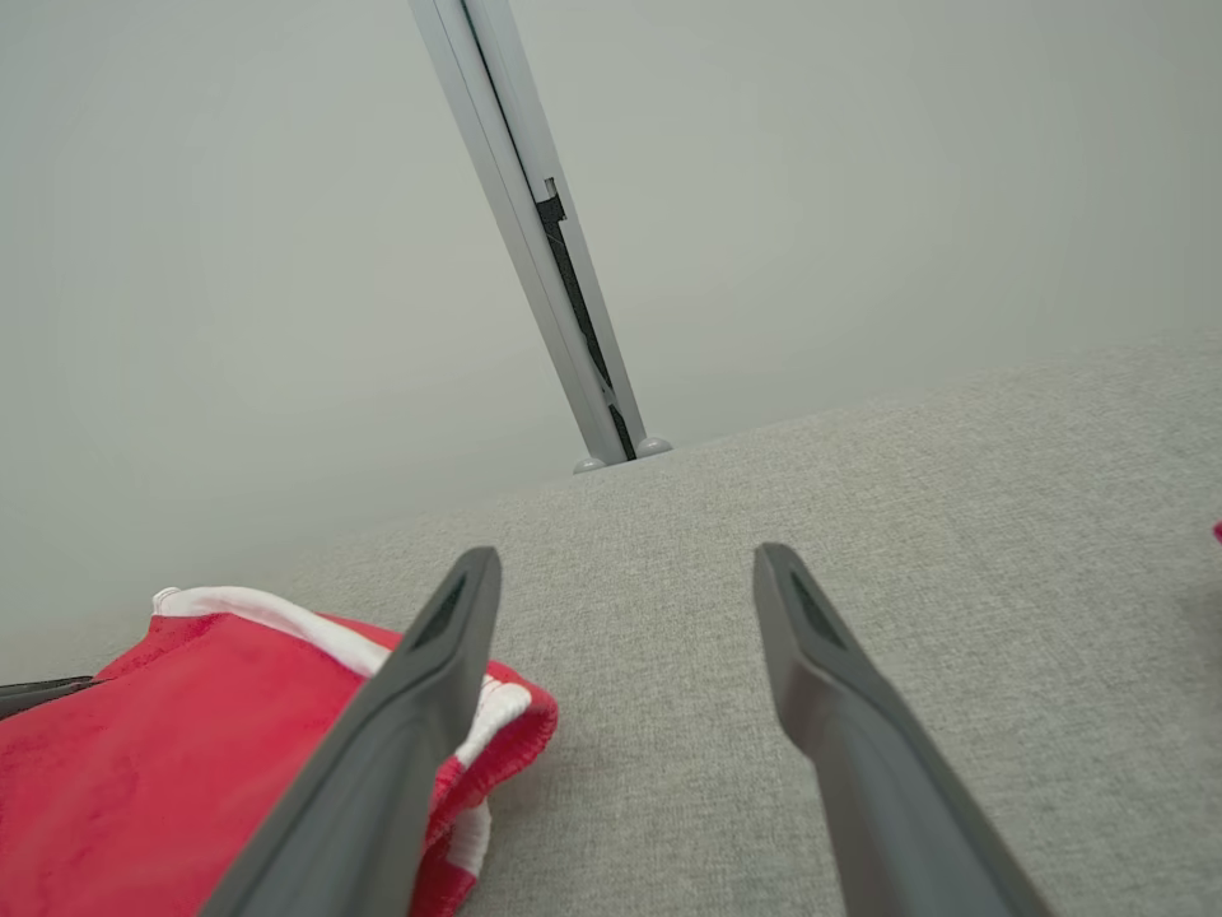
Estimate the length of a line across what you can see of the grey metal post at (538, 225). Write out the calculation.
Physical size ~ 7.1 cm
Edge pixels: (503, 238), (577, 211)
Size in pixels = sqrt((577 - 503)**2 + (238 - 211)**2) = 79 px
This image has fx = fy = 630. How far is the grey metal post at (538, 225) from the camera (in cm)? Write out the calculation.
Depth = focal length * physical size / size in pixels = 630 * 7.1 / 79 = 56.6 cm
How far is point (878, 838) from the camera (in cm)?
6.1
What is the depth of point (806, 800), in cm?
15.7
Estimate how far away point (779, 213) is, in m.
0.548
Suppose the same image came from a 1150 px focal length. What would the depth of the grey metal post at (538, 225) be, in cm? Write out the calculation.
Depth = focal length * physical size / size in pixels = 1150 * 7.1 / 79 = 103.4 cm
